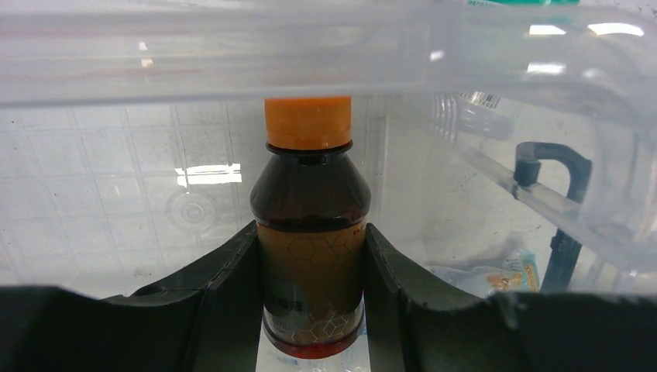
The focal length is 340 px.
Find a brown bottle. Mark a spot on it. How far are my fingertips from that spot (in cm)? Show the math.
Where the fingertips would meet: at (315, 228), depth ≈ 14.9 cm
Brown bottle: at (311, 190), depth ≈ 10.8 cm
Forward = object depth - fingertip depth = 10.8 - 14.9 = -4.1 cm
Right of the fingertips ≈ 0.0 cm
Down from the fingertips ≈ -1.7 cm
Distance = √(forward² + right² + down²) = √((-4.1)² + 0.0² + (-1.7)²) = 4.4 cm
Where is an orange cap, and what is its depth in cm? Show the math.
Pixel: (308, 122)
Edge pixels: (267, 124), (350, 122)
Size in pixels = √((350 - 267)² + (124 - 122)²) = 83 px
True size ≈ 2.7 cm
Distance = focal length × true size / size in pixels = 340 × 2.7 / 83 = 11.1 cm
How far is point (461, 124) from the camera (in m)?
0.16
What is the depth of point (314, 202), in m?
0.11
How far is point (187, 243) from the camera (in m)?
0.18
